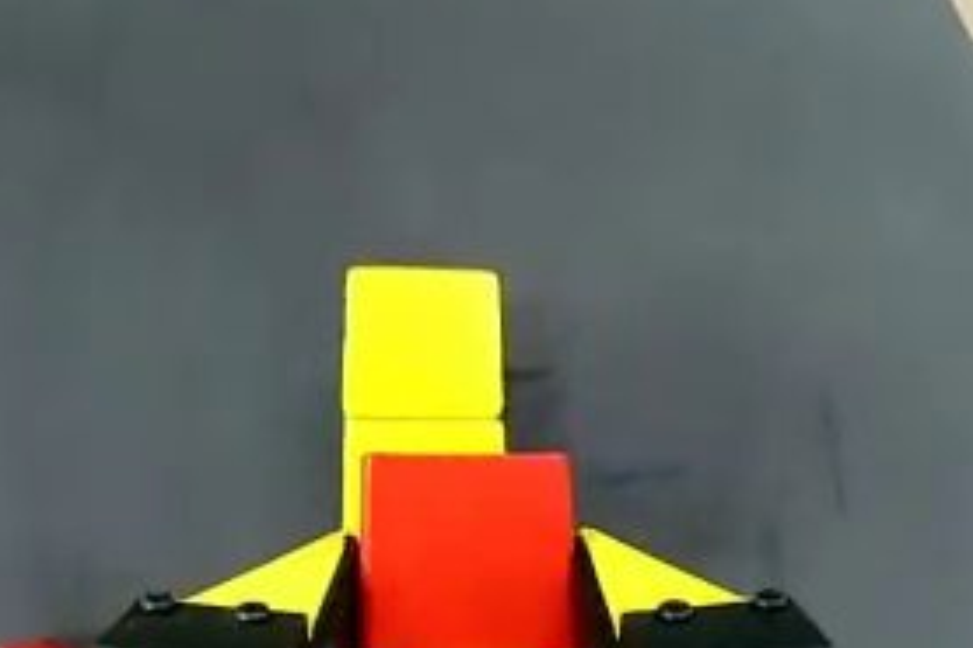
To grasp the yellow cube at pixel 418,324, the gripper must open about 0.03m.
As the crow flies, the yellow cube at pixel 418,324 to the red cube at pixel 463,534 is 0.04m.
